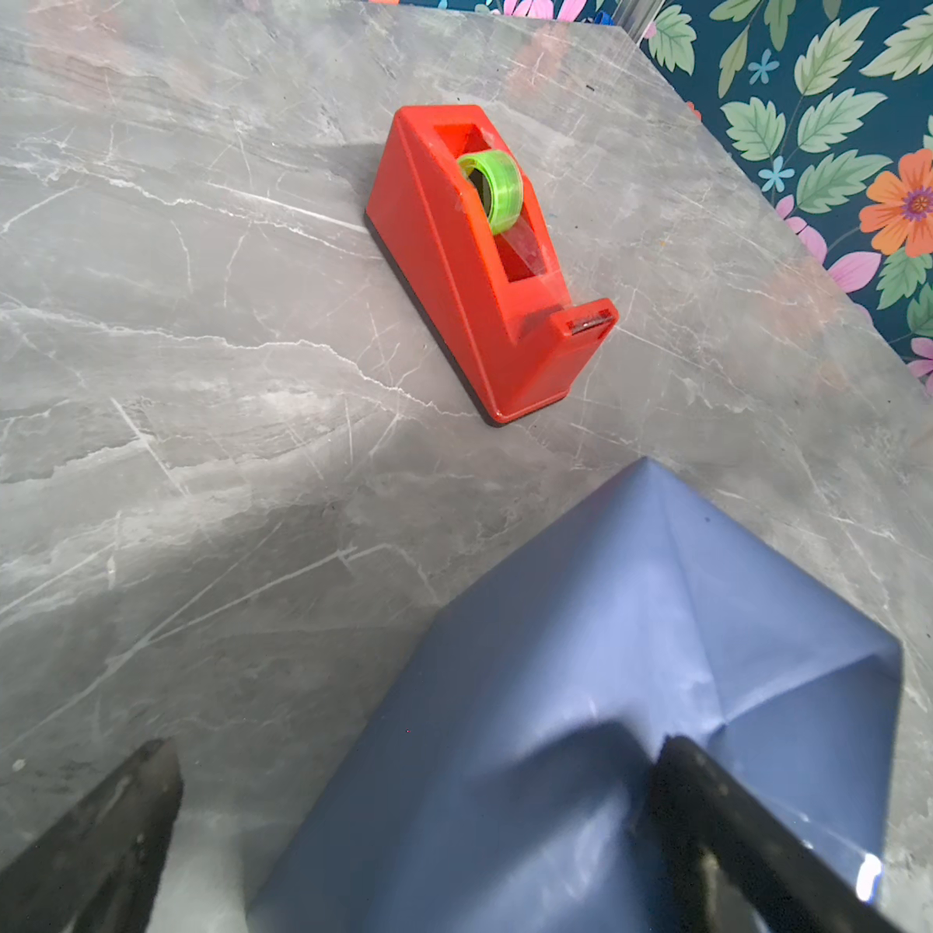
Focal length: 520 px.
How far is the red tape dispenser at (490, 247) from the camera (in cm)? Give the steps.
Actual size ~ 7.9 cm
Endpoints: (414, 296), (541, 215)
Apparent size = sqrt((541 - 414)**2 + (296 - 215)**2) = 151 px
Depth = focal length * actual size / apparent size = 520 * 7.9 / 151 = 27.2 cm
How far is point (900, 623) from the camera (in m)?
0.339
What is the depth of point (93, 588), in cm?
19.2
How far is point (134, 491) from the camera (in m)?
0.211
